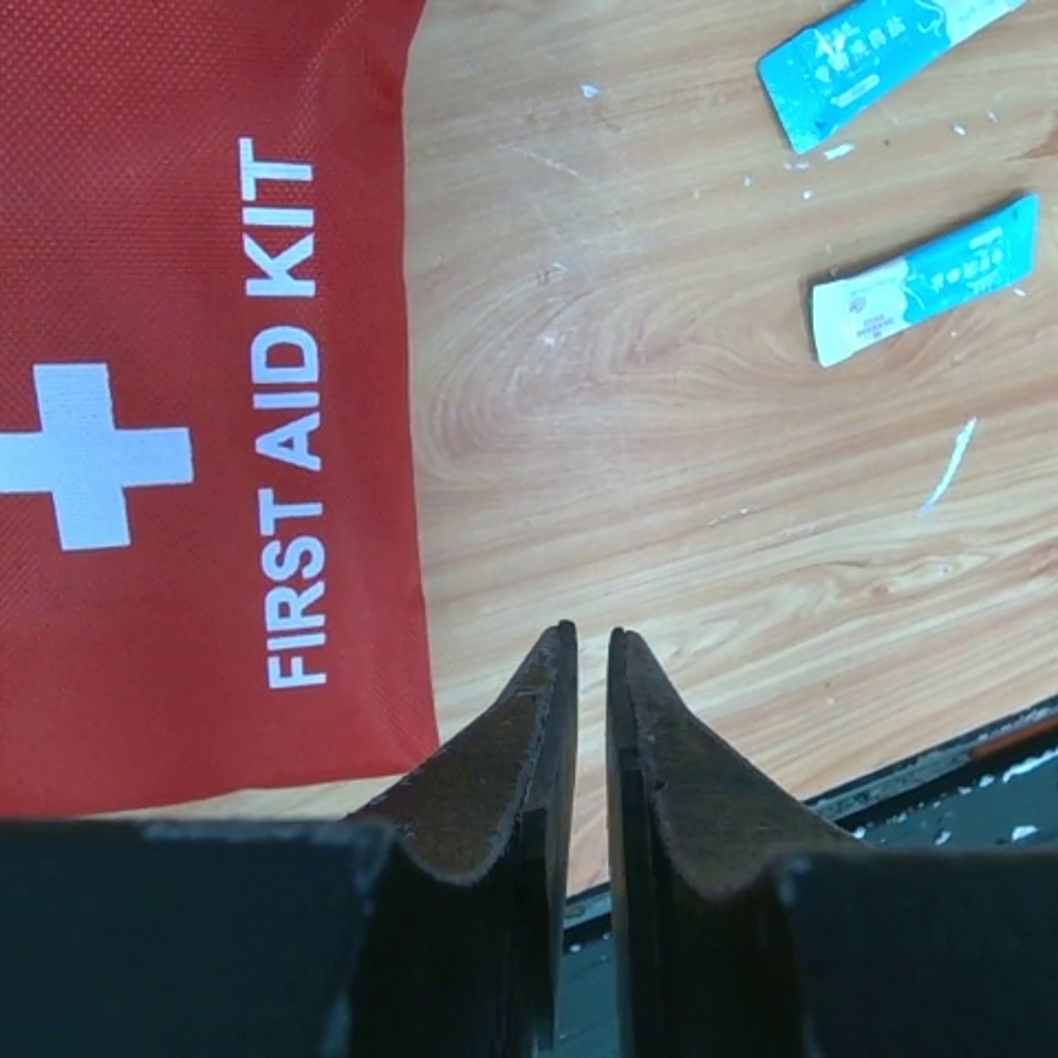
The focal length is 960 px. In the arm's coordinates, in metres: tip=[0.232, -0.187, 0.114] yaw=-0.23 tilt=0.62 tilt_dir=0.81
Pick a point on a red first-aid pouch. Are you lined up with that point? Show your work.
Red first-aid pouch: pixel (27, 214)
Going straight down, the gripper lands at: (450, 465)
Gap right in the picture: about -0.077 m
Gap up in the picture: about 0.063 m
Picture right, in the arm's axes = (cos(yaw), sin(yaw)) = (cos(-0.23), sin(-0.23)) = (0.974, -0.228)
Picture up, in the arm's axes = (-sin(yaw), cos(yaw)) = (0.228, 0.974)
Move = gap right * picture right + gap up * picture up = -0.077 * (0.974, -0.228) + 0.063 * (0.228, 0.974) = (-0.061, 0.079) m
Target = tip + move = (0.232, -0.187) + (-0.061, 0.079) = (0.171, -0.108) m
Length of the move = sqrt((-0.061)^2 + 0.079^2) = 0.100 m
Lined up (within 0.02 m)? 0.100 >= 0.02, so no
